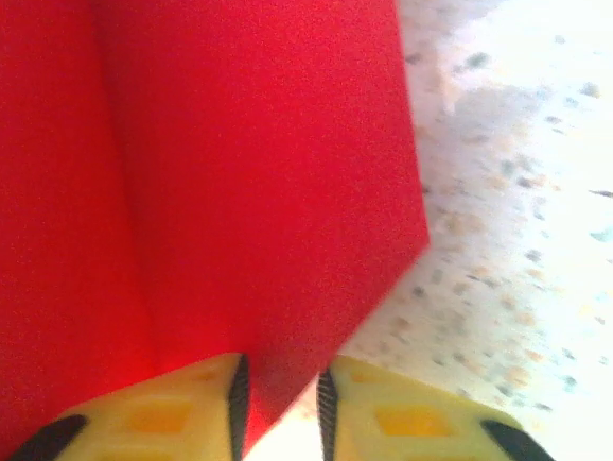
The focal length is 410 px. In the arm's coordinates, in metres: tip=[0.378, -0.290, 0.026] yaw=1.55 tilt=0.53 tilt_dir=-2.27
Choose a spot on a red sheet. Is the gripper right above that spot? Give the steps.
Red sheet: at (179, 184)
Spot straight below the gripper: (295, 360)
Offset right in the image ~ -0.030 m
Offset up in the image ~ 0.041 m
Image right, in the arm's axes = (cos(yaw), sin(yaw)) = (cos(1.55), sin(1.55)) = (0.021, 1.000)
Image up, in the arm's axes = (-sin(yaw), cos(yaw)) = (-1.000, 0.021)
Move = offset right * image right + offset up * image up = -0.030 * (0.021, 1.000) + 0.041 * (-1.000, 0.021) = (-0.042, -0.029) m
Target = tip + move = (0.378, -0.290) + (-0.042, -0.029) = (0.336, -0.319) m
Length of the move = sqrt((-0.042)**2 + (-0.029)**2) = 0.051 m
Lined up (within 0.02 m)? 0.051 >= 0.02, so no
